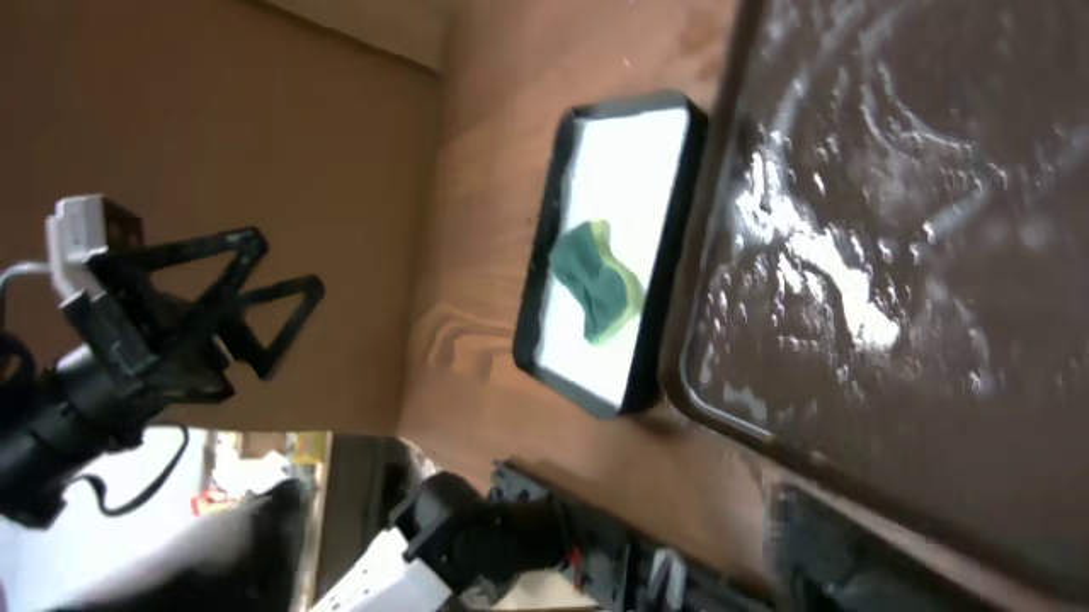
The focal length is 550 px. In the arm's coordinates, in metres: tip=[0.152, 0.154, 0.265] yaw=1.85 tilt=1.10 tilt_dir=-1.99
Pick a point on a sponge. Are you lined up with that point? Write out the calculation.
Sponge: pixel (594, 281)
Where the gripper would land if lowered straight down: (1060, 448)
Gap right in the image ≈ -0.296 m
Gap up in the image ≈ 0.128 m
Image right, in the arm's axes = (cos(yaw), sin(yaw)) = (cos(1.85), sin(1.85)) = (-0.276, 0.961)
Image up, in the arm's axes = (-sin(yaw), cos(yaw)) = (-0.961, -0.276)
Move = gap right × image right + gap up × image up = -0.296 × (-0.276, 0.961) + 0.128 × (-0.961, -0.276) = (-0.041, -0.320) m
Target = tip + move = (0.152, 0.154) + (-0.041, -0.320) = (0.111, -0.166) m
Distance to move = √((-0.041)² + (-0.320)²) = 0.323 m
Lined up (within 0.02 m)? 0.323 ≥ 0.02, so no
